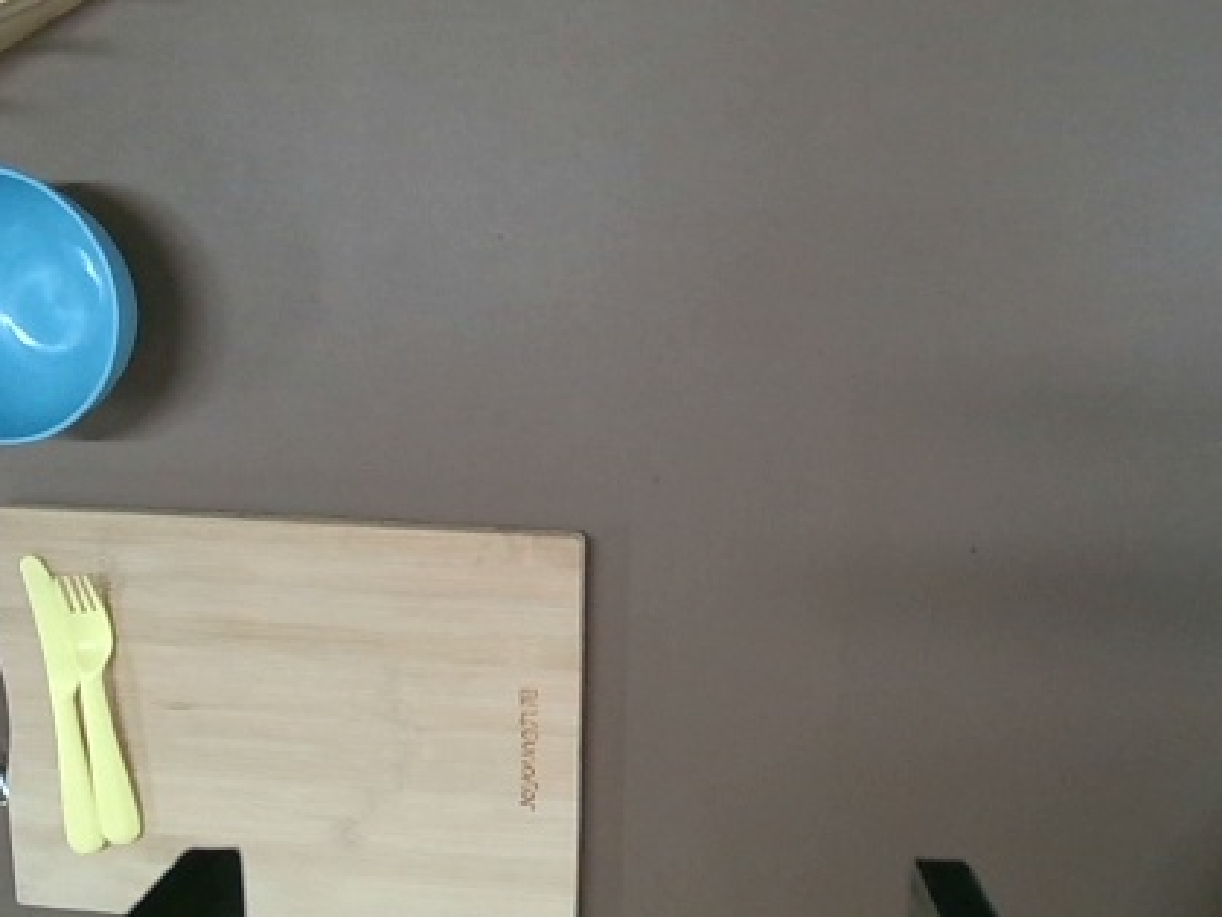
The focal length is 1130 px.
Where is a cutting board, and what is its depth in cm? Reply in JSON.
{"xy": [344, 700], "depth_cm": 61.5}
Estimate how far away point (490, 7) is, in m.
0.552
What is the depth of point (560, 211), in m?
0.568
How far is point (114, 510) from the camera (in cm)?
61.2
